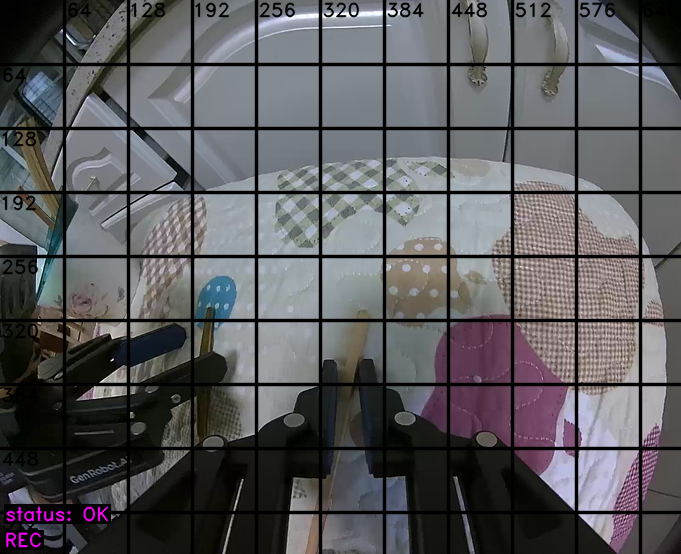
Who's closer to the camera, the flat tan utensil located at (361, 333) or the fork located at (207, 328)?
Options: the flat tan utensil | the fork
the flat tan utensil
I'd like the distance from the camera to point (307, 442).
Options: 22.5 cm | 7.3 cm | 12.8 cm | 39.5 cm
7.3 cm
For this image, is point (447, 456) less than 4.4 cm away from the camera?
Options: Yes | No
No
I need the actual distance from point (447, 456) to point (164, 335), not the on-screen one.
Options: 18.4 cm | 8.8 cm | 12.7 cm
18.4 cm
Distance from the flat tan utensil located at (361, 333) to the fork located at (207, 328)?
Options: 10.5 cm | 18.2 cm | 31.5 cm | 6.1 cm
10.5 cm
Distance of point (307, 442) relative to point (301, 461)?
0.8 cm
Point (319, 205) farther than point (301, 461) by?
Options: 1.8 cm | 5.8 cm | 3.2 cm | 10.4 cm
10.4 cm
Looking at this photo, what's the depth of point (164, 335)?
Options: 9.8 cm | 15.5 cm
15.5 cm
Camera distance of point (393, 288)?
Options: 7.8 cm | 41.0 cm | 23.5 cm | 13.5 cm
13.5 cm
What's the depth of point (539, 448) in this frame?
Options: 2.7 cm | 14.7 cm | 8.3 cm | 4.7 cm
8.3 cm
